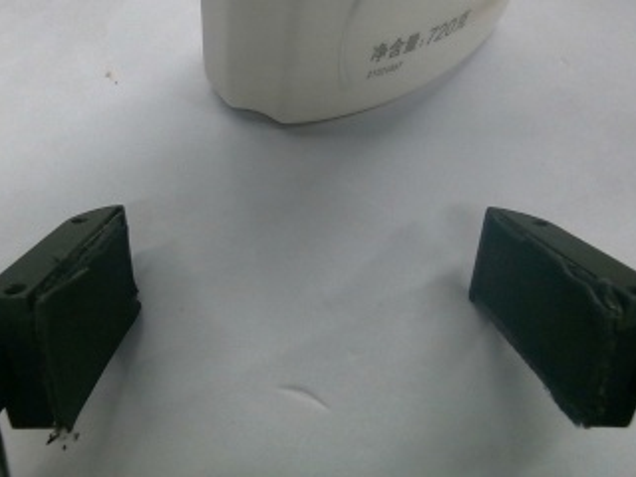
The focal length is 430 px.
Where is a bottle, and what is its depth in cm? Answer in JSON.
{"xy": [313, 60], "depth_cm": 10.0}
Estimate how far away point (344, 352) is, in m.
0.099
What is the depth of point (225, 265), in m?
0.107
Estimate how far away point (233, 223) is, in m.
0.112
